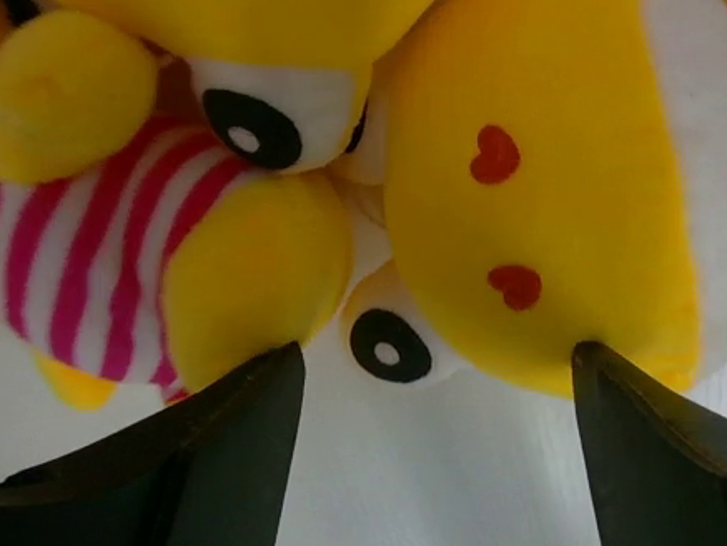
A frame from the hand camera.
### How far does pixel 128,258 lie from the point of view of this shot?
14.4 centimetres

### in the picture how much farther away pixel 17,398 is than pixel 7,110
13.0 centimetres

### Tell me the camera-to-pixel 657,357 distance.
13.7 centimetres

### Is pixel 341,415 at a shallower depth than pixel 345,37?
no

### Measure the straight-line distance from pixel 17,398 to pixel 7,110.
16.4 centimetres

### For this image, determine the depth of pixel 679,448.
8.1 centimetres

